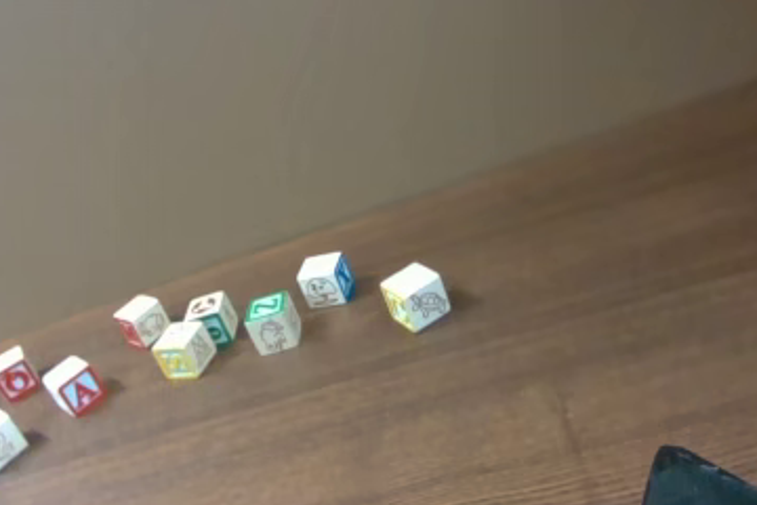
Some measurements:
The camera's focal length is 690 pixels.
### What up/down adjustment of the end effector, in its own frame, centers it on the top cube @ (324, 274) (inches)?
6.6 down

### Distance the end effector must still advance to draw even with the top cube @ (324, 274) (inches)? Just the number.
14.5

